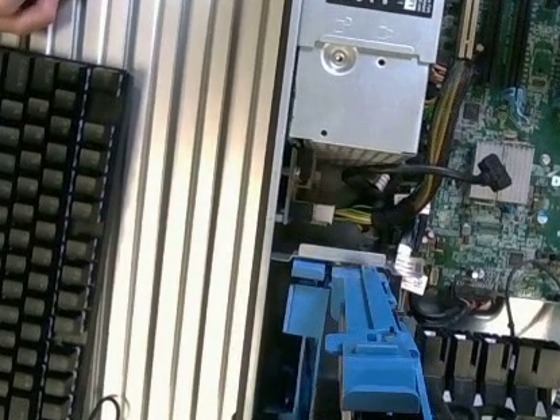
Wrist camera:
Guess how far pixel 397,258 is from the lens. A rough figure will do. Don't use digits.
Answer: Thirty-five centimetres.
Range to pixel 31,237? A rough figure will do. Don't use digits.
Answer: Forty-two centimetres.
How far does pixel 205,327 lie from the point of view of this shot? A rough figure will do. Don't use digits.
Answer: Forty-four centimetres.
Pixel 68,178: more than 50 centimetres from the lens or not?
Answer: No.
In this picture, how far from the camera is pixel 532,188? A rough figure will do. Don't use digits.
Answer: Thirty-nine centimetres.
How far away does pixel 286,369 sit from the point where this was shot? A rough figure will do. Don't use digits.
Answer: Thirty-one centimetres.
